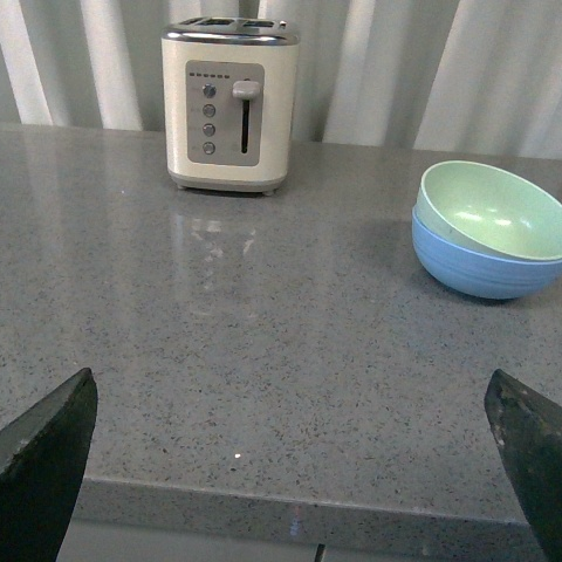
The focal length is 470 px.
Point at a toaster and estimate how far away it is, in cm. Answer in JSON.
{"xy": [228, 67], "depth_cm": 48.1}
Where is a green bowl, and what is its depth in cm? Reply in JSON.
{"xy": [486, 210], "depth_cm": 45.0}
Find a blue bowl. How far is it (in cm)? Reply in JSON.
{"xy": [475, 274], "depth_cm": 36.8}
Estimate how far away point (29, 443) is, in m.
0.074
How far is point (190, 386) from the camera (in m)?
0.300
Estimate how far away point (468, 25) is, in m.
0.682
